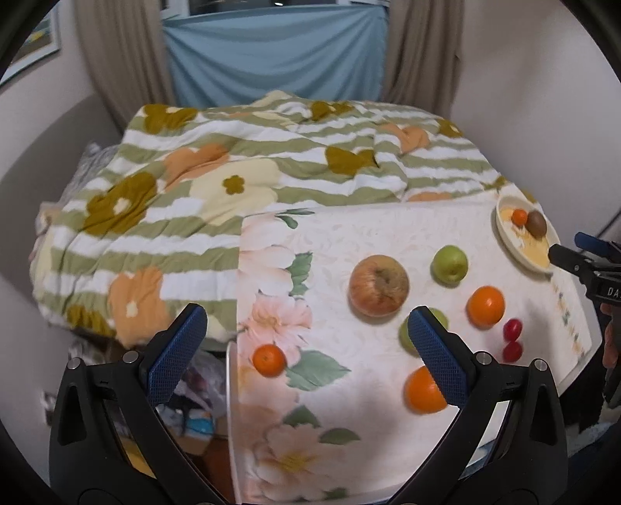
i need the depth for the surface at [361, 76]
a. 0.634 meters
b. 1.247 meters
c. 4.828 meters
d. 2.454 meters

b.

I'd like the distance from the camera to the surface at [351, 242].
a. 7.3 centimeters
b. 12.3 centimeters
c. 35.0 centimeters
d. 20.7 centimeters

c.

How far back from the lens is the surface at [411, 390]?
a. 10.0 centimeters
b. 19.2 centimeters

b.

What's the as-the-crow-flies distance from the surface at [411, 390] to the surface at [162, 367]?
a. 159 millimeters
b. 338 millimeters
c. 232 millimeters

c.

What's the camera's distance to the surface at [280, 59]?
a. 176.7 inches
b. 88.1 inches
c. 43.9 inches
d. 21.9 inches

c.

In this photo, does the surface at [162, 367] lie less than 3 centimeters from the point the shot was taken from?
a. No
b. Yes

a.

